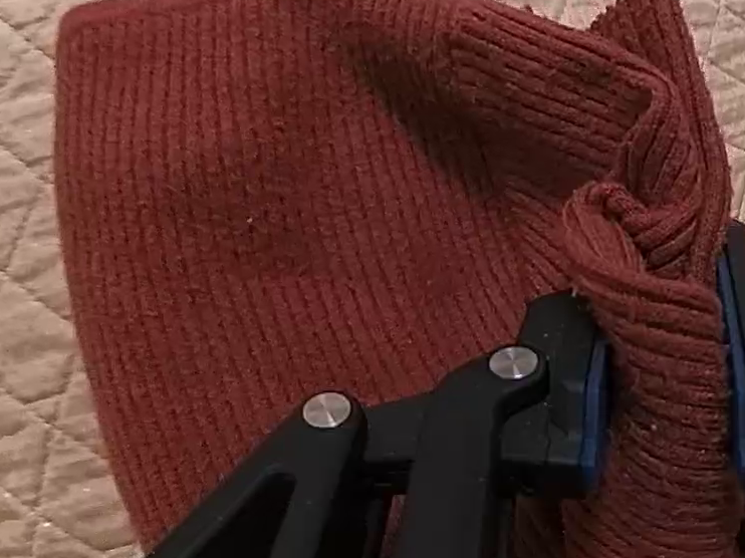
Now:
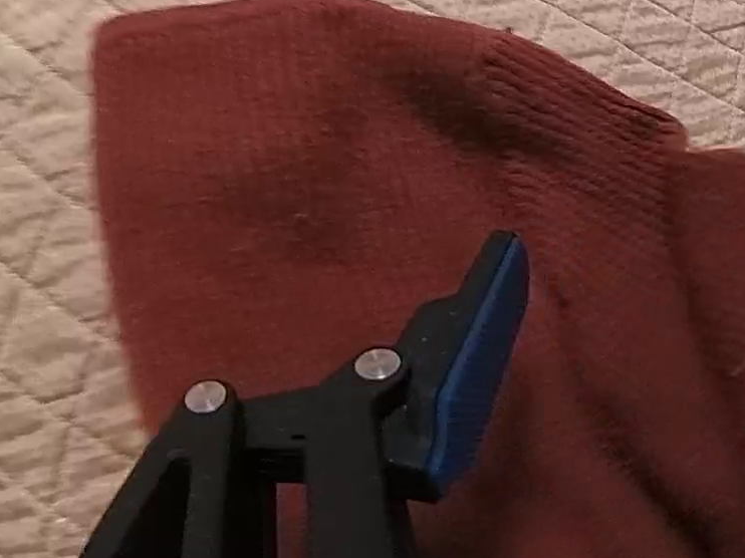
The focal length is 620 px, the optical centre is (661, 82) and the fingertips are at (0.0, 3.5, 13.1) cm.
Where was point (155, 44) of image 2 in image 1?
[114, 33]
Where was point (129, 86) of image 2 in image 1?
[86, 79]
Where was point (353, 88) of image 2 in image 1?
[319, 76]
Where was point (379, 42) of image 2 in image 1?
[348, 24]
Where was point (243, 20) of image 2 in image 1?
[204, 4]
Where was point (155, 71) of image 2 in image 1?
[113, 62]
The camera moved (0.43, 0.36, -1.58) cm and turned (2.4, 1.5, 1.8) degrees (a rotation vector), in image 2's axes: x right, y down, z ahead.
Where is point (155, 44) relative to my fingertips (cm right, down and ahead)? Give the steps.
In image 1: (114, 33)
Lens distortion: too large to triangulate
Estimated depth ≈ 12.0 cm
Right of the camera ≈ -13.1 cm
Down from the camera ≈ -1.0 cm
Offset = (right, down, depth) - fingertips = (-13.1, -1.0, 12.0) - (0.0, 3.5, 13.1) = (-13.1, -4.5, -1.1) cm
Would the fingertips close on that exact spot? no
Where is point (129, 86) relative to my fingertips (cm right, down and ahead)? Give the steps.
In image 1: (86, 79)
Lens distortion: too large to triangulate
Estimated depth ≈ 11.1 cm
Right of the camera ≈ -13.2 cm
Down from the camera ≈ 0.1 cm
Offset = (right, down, depth) - fingertips = (-13.2, 0.1, 11.1) - (0.0, 3.5, 13.1) = (-13.2, -3.4, -2.0) cm
Would the fingertips close on that exact spot? no
